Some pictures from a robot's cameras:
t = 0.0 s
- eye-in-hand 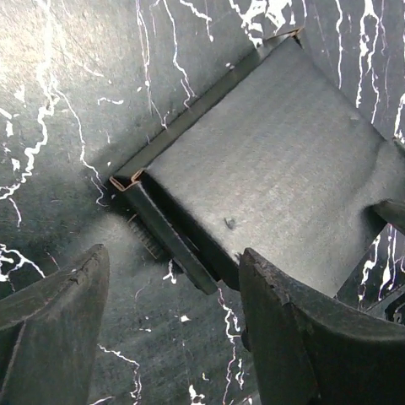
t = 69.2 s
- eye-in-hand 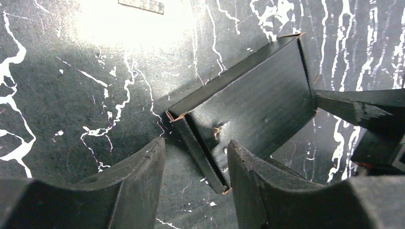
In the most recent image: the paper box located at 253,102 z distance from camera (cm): 16.4
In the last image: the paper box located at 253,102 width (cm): 8.5
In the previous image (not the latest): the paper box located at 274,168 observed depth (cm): 18.5
